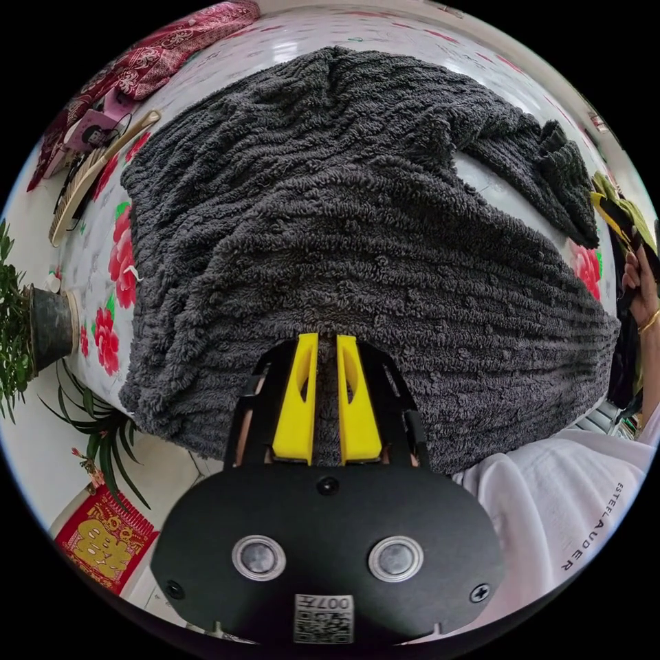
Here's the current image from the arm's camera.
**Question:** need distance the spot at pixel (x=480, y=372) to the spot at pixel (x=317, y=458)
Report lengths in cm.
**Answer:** approx. 16.5 cm

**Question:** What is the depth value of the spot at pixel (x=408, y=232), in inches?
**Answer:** approx. 4.7 in

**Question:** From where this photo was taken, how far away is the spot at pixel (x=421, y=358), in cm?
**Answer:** approx. 14.2 cm

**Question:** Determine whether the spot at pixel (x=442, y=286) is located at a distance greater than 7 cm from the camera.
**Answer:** yes

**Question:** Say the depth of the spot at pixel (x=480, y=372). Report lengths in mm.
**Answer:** approx. 141 mm

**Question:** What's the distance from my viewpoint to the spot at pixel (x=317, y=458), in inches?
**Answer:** approx. 6.0 in

